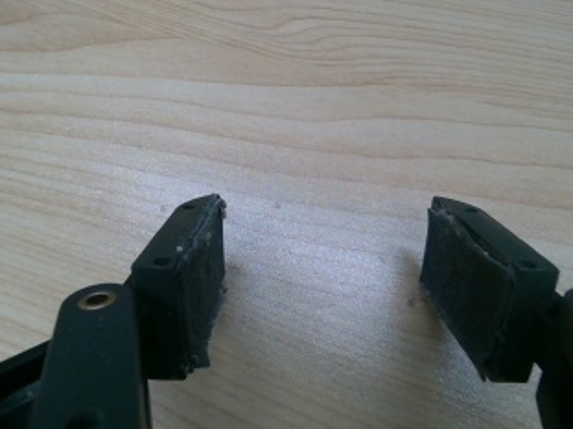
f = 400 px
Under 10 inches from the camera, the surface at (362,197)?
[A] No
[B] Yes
B
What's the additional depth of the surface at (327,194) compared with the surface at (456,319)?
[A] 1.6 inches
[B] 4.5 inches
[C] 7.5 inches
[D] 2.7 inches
A
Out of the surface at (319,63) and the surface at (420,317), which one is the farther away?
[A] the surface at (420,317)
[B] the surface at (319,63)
B
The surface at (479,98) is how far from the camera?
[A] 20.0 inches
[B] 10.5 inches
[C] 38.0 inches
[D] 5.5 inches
D
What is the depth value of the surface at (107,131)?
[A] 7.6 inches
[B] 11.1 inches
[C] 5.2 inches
C
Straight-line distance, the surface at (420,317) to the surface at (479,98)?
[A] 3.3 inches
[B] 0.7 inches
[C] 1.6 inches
A
